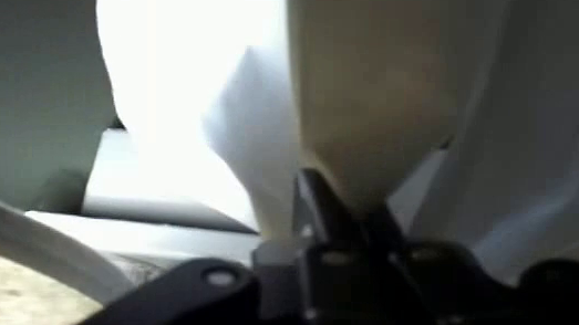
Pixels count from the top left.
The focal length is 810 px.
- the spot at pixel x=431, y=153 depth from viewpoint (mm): 156
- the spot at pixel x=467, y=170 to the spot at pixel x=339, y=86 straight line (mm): 30
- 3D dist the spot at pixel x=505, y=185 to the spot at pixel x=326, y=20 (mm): 48
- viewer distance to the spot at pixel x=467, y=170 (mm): 160
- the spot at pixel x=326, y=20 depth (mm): 149
